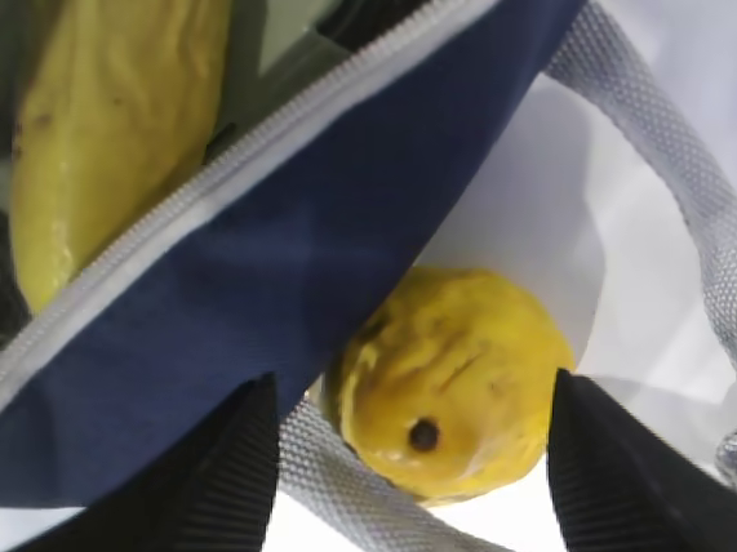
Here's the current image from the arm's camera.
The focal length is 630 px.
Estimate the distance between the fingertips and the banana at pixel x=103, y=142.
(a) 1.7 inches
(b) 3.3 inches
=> b
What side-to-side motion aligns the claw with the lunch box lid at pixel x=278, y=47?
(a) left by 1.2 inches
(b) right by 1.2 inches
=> a
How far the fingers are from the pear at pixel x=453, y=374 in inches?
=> 0.9 inches
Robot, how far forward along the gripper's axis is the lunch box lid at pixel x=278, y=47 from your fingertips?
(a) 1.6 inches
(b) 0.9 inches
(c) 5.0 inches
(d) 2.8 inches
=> d
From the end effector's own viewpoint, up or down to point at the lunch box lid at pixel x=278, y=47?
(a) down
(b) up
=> b
